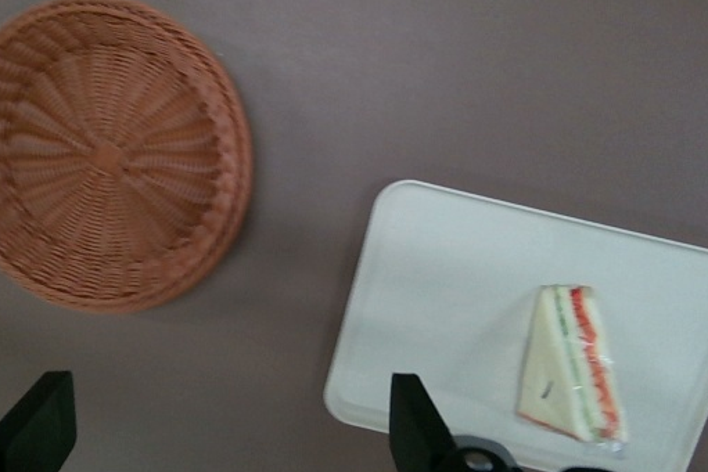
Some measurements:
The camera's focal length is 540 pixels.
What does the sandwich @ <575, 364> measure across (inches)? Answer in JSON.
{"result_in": 3}
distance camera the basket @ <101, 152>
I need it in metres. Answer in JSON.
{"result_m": 0.54}
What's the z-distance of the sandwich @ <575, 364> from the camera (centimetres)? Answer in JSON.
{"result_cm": 49}
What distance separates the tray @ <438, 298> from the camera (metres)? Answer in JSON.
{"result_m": 0.54}
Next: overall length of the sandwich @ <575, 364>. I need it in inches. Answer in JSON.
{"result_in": 5}
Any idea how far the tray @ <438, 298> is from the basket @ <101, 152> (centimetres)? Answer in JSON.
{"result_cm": 37}
